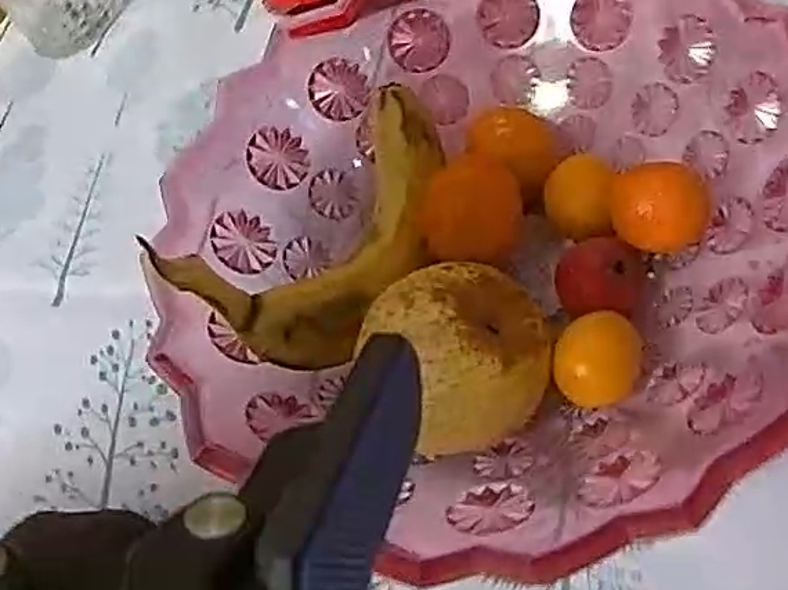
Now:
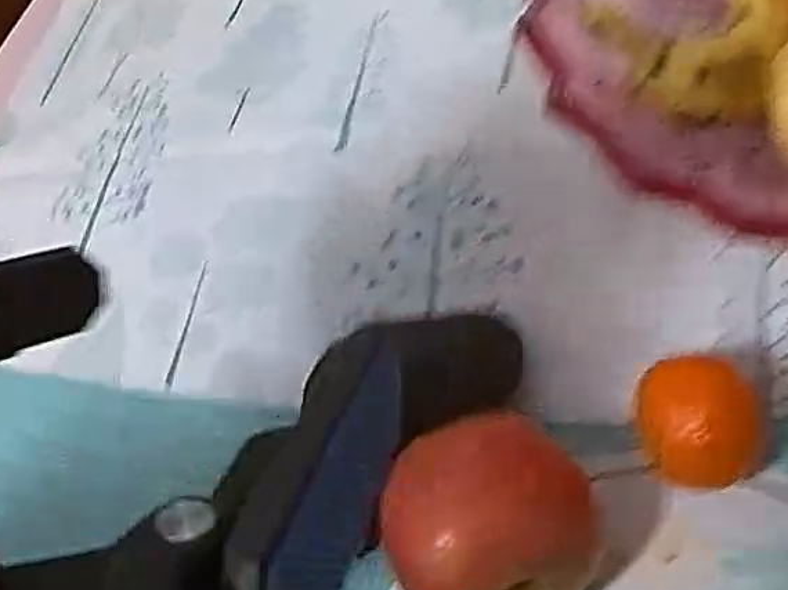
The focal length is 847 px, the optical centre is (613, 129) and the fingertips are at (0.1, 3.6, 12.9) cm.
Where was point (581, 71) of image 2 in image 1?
[185, 312]
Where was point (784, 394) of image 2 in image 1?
out of view
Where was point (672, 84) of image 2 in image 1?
[261, 339]
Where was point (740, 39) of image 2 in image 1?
[349, 276]
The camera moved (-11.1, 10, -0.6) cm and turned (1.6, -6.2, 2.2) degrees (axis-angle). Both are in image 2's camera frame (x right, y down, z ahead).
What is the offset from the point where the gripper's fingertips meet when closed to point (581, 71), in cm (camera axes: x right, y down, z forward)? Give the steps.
Same point in image 1: (185, 312)
Lens distortion: too large to triangulate
Estimated depth ≈ 30.0 cm
Right of the camera = (x − centre x) × depth / focal length = (581 − 613) × 30.0 / 847 = -1.1 cm
Down from the camera = (y − centre y) × depth / focal length = (71 − 129) × 30.0 / 847 = -2.1 cm
From the fingertips = (right, down, depth) − fingertips = (-1.1, -2.1, 30.0) − (0.1, 3.6, 12.9) = (-1.2, -5.7, 17.1) cm
Between the fingers? no
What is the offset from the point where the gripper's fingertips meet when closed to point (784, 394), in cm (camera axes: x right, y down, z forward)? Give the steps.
Same point in image 1: out of view, so can't triangulate
Estimated depth ≈ 27.2 cm
Right of the camera ≈ 5.8 cm
Down from the camera ≈ 8.9 cm
From the fingertips = (right, down, depth) − fingertips = (5.8, 8.9, 27.2) − (0.1, 3.6, 12.9) = (5.7, 5.3, 14.3) cm
Between the fingers? no
